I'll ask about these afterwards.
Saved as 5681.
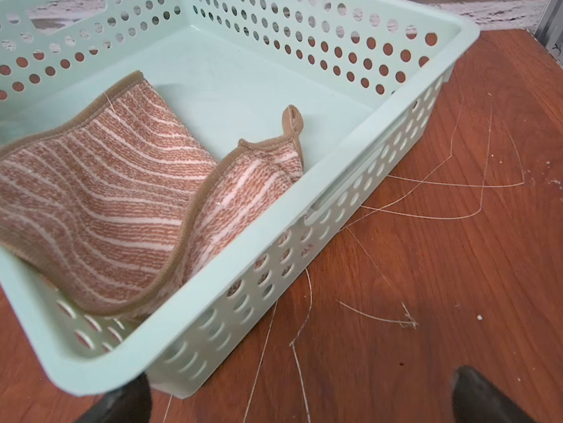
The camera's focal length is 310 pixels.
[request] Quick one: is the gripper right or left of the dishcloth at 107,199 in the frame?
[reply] right
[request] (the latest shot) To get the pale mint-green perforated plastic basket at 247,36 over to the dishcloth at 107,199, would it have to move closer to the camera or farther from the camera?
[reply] closer
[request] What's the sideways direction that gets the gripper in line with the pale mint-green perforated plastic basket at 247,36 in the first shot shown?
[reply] left
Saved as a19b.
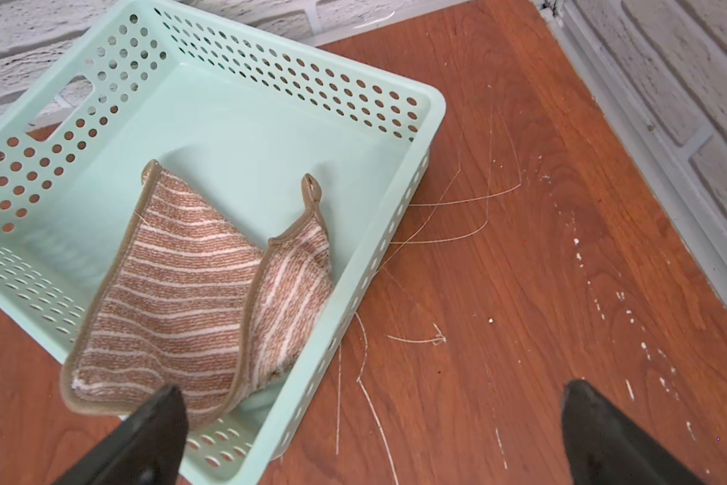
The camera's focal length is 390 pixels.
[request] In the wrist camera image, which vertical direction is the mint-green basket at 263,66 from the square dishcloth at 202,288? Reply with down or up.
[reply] up
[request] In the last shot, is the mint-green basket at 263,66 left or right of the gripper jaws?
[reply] left
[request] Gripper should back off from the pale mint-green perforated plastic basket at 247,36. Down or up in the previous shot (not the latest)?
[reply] down
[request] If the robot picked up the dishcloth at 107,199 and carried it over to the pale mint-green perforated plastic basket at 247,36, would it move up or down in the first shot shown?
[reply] up
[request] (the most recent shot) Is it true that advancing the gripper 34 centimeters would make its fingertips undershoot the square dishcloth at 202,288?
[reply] no
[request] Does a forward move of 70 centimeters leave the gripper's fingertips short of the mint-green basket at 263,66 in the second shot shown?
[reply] no
